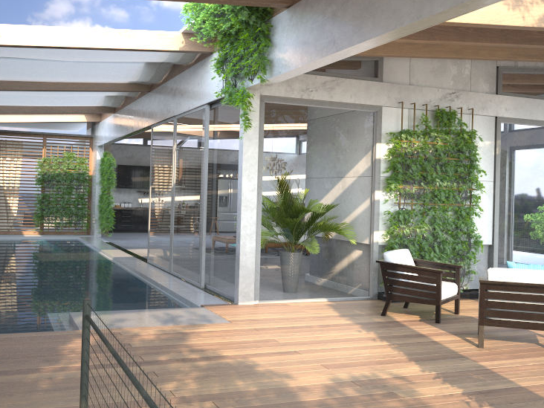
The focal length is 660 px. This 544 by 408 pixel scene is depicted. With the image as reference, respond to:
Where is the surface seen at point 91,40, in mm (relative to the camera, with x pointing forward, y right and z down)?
(8731, -2420, -2187)

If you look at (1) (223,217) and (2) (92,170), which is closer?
(1) (223,217)

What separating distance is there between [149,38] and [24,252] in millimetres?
7971

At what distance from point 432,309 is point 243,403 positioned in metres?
4.57

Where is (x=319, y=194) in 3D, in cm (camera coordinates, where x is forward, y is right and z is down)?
(874, 63, -13)

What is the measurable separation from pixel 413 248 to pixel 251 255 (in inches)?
89.3

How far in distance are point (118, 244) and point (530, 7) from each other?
1279 centimetres

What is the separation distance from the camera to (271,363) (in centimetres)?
543

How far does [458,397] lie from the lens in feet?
15.4

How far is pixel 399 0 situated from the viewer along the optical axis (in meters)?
5.10

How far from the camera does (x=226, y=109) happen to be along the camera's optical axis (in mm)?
9157

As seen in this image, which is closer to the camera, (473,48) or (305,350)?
(305,350)

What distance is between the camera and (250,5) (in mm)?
6938

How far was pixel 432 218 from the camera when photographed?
9267 mm

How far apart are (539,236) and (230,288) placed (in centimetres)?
493

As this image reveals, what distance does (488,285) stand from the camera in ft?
20.4

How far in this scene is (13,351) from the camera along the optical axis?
5.55m

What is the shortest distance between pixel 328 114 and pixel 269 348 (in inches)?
150

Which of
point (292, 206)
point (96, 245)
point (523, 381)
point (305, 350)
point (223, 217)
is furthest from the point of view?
point (96, 245)

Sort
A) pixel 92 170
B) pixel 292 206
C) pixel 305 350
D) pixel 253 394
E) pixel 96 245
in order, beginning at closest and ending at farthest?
pixel 253 394 < pixel 305 350 < pixel 292 206 < pixel 96 245 < pixel 92 170

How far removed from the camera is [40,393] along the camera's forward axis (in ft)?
14.6

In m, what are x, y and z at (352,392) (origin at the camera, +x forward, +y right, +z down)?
(4.72, 0.57, 1.33)

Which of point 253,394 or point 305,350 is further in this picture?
point 305,350
